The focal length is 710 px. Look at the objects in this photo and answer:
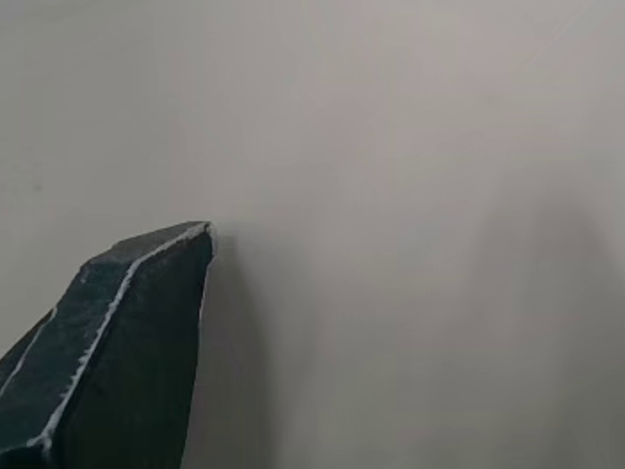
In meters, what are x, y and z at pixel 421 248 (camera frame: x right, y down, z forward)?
(0.017, 0.002, 0.109)

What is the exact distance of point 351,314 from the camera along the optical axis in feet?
0.339

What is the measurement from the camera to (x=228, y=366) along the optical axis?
9.9cm

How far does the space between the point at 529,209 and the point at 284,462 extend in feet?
0.181

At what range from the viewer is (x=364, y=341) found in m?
0.102

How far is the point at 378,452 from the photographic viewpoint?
3.72 inches

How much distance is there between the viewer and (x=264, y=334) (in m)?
0.101

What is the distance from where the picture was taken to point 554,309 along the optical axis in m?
0.105

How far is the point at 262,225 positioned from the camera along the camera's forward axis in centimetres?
10.9

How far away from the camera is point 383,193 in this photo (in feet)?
0.372

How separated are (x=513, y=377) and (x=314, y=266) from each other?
0.033 metres

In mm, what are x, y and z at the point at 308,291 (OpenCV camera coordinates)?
(0, 8, 105)

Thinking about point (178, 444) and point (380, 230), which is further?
point (380, 230)

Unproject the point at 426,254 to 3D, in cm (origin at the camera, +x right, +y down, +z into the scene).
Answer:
(1.8, 0.3, 10.9)

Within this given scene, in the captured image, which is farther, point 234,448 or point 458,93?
point 458,93

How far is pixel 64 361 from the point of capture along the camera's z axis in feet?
0.218

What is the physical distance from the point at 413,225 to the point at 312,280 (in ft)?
0.061

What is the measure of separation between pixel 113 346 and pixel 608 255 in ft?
0.256

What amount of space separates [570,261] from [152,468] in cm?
6.9

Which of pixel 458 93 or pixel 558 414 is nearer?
pixel 558 414
